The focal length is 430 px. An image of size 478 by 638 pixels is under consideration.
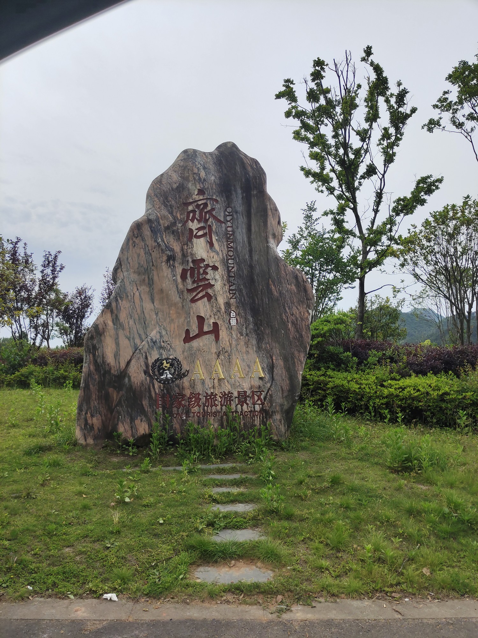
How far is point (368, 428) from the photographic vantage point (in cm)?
638

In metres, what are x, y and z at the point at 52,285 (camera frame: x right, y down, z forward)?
(-6.30, -1.12, 14.52)

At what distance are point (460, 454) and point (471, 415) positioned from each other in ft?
6.29

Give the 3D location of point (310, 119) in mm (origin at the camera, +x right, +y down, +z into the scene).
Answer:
(2215, -6173, 13344)

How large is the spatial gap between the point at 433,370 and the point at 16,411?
7794 millimetres

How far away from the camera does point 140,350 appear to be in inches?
211

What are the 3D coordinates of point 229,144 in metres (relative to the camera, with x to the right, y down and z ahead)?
(-0.13, -2.47, 6.10)

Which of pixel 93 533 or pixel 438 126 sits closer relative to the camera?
pixel 93 533

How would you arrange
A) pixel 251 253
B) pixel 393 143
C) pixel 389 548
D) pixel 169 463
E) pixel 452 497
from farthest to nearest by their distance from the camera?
pixel 393 143 > pixel 251 253 > pixel 169 463 > pixel 452 497 > pixel 389 548

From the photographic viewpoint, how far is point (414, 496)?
3.86 meters

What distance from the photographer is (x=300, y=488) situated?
4.04m

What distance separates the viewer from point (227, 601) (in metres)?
2.56

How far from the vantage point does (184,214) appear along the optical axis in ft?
19.0

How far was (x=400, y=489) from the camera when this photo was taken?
403 cm

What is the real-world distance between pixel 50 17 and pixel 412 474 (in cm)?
461

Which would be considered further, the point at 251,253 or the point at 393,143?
the point at 393,143

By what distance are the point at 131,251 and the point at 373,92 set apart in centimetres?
1065

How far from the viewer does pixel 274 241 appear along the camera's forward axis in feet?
19.7

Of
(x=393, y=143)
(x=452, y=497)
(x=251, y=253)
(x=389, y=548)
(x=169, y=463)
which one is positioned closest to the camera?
(x=389, y=548)

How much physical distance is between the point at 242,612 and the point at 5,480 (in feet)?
9.49

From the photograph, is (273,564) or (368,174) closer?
(273,564)

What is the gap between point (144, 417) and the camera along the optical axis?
17.3 ft

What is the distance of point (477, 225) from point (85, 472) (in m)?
12.8
